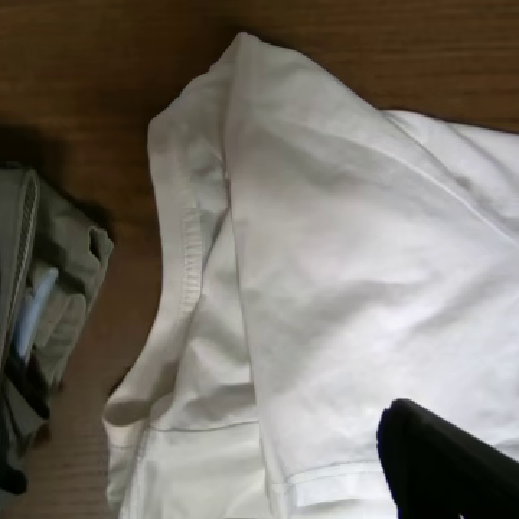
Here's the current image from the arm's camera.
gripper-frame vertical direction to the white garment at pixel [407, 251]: down
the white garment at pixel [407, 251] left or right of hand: right
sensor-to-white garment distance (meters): 0.249
